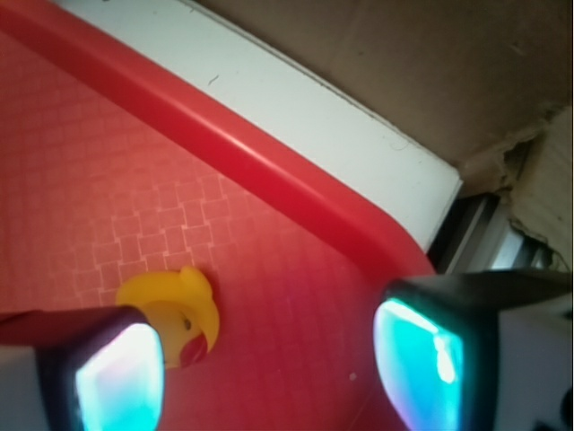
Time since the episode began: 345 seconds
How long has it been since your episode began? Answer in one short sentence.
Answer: It has been 345 seconds since the episode began.
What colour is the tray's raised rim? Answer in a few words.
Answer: Bright red
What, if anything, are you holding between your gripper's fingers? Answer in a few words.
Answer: Nothing at the moment
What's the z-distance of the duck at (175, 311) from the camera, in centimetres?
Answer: About 9.0 cm.
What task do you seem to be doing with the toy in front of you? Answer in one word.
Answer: Grasping
